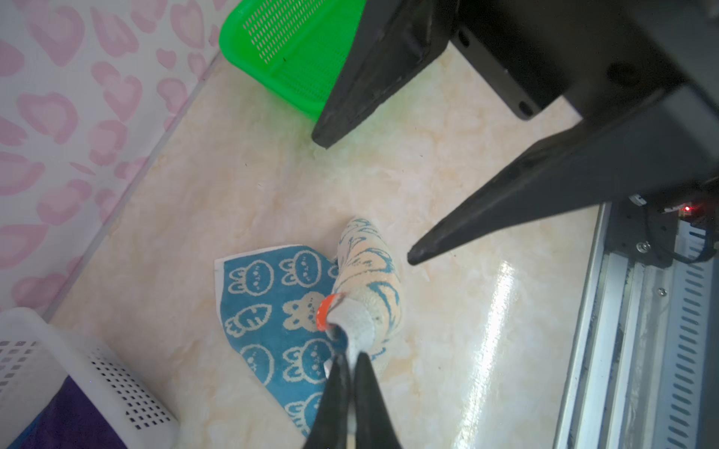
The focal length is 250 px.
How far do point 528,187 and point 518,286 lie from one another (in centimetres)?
33.6

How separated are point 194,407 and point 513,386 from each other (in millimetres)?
418

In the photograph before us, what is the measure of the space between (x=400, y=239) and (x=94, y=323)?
484mm

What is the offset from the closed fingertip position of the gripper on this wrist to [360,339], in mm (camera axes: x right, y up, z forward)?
(5, 10, 1)

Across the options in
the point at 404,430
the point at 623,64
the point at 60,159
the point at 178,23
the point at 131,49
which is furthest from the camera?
the point at 178,23

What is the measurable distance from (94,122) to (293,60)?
34.1cm

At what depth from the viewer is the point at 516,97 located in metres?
0.11

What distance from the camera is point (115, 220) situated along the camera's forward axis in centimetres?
43.5

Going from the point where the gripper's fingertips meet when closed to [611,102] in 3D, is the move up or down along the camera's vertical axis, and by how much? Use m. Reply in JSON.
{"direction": "up", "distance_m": 0.084}

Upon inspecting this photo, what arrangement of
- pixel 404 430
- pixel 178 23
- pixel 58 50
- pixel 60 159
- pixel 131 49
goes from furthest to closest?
pixel 178 23
pixel 131 49
pixel 60 159
pixel 58 50
pixel 404 430

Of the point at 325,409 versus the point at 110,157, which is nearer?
the point at 325,409

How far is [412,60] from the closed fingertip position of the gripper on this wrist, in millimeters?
123

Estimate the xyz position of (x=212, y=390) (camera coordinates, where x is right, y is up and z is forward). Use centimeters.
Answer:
(-18.9, -21.5, 34.6)

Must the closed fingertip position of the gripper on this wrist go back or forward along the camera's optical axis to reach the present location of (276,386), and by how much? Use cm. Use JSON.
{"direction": "forward", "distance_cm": 22.6}

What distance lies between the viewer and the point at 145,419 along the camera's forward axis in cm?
28.8

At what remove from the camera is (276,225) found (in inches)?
15.83

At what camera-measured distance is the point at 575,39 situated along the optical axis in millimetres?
69

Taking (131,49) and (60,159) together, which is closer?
(60,159)

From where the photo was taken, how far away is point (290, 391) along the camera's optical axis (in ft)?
1.05

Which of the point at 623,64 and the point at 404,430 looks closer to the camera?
the point at 623,64

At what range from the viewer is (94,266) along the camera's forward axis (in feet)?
1.36

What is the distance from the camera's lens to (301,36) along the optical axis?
496 millimetres

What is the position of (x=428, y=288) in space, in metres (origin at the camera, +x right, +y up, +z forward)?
(0.110, -0.084, 0.352)

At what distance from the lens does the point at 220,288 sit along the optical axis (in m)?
0.38

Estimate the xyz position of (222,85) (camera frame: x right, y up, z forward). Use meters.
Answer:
(-0.249, 0.253, 0.493)

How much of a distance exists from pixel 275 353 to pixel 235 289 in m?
0.11

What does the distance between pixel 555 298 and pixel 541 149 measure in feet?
1.11
